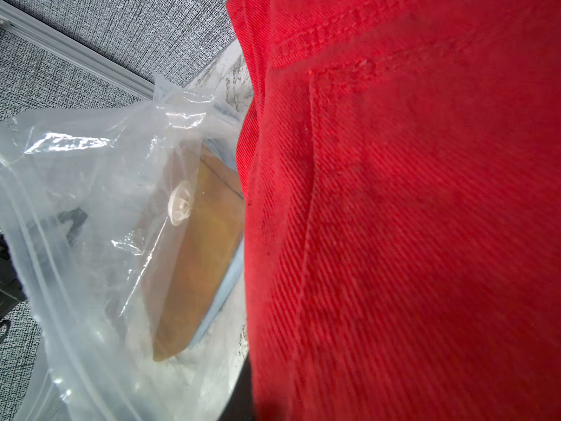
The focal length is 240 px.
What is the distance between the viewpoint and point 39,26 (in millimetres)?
557

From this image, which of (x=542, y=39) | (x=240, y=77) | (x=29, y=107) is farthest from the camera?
(x=29, y=107)

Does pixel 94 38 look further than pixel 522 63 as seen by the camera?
Yes

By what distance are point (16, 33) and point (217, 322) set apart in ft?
2.534

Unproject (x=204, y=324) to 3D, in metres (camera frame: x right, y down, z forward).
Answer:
(-0.113, 0.159, 0.359)

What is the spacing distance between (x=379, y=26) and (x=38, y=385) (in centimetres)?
86.1

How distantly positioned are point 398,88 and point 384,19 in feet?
0.065

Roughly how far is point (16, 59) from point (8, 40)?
37 mm

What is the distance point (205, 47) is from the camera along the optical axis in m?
0.561

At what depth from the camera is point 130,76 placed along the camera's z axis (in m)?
0.692

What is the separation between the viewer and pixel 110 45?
615 millimetres

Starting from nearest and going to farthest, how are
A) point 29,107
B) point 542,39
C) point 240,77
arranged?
point 542,39, point 240,77, point 29,107

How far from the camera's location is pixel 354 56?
2.56 inches

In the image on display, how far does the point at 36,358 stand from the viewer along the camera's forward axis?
1.809 feet

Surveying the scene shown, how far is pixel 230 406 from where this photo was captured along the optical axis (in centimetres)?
6.2

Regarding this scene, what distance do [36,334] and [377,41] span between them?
0.819 m

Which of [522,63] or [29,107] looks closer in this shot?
[522,63]

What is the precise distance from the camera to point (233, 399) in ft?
0.208

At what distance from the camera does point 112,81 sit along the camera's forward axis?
67.1 cm

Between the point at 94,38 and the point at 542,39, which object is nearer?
the point at 542,39

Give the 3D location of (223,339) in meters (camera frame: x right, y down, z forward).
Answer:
(-0.082, 0.174, 0.348)

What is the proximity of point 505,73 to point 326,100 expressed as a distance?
0.039 metres

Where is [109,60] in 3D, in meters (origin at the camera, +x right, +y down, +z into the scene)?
(-0.477, -0.391, 0.655)
